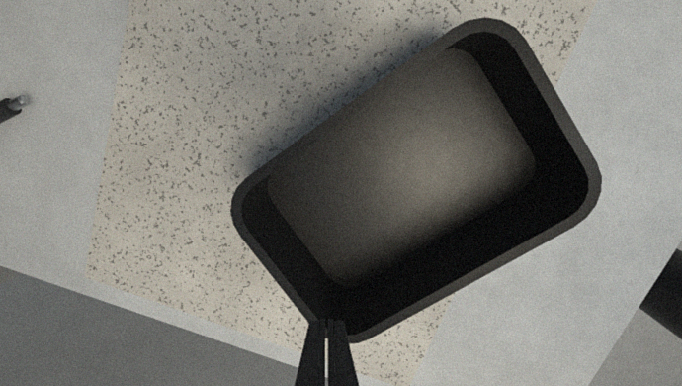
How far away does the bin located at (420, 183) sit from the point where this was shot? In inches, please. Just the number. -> 10.6
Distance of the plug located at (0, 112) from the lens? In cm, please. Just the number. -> 26.4
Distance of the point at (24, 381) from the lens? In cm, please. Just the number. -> 51.8
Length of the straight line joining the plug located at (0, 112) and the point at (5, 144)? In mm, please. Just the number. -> 36
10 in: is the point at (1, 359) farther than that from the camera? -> Yes.
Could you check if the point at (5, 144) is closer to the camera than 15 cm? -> No.
